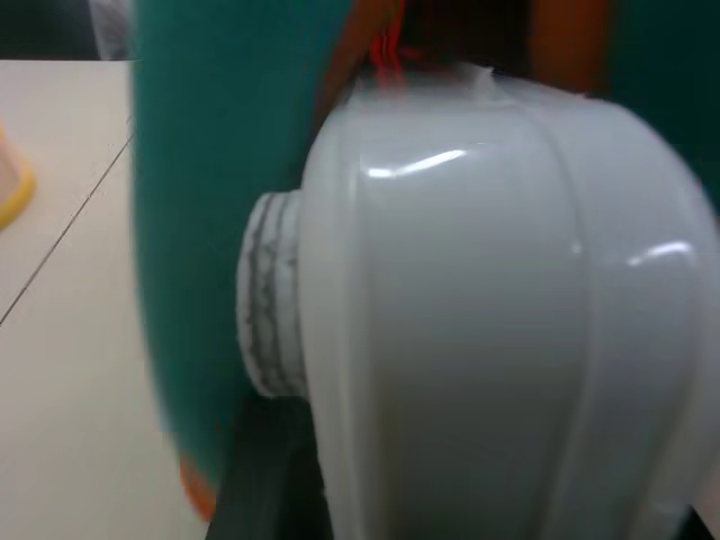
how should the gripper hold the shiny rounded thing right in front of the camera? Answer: grip it gently but firmly around its sides, since the smooth surface could slip.
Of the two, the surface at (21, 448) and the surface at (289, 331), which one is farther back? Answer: The surface at (21, 448).
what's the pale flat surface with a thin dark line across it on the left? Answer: it looks like a tabletop or similar flat work surface with a seam in it.
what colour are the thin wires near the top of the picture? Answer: bright red
